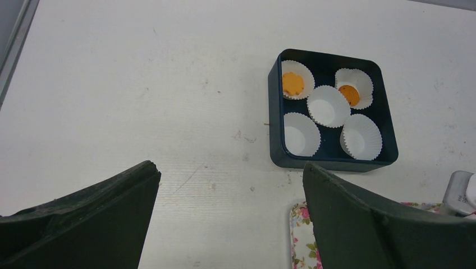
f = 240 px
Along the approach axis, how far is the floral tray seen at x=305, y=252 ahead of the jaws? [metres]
0.010 metres
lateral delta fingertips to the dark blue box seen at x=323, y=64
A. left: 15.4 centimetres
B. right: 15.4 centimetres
B. right: 15.4 centimetres
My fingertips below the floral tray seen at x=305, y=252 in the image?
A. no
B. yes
A. no
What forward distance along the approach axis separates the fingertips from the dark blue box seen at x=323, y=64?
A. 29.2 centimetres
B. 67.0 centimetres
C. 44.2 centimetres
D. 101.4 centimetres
A. 29.2 centimetres
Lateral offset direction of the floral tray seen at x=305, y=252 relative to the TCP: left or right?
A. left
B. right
B. right
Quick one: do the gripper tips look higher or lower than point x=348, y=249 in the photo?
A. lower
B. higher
B. higher
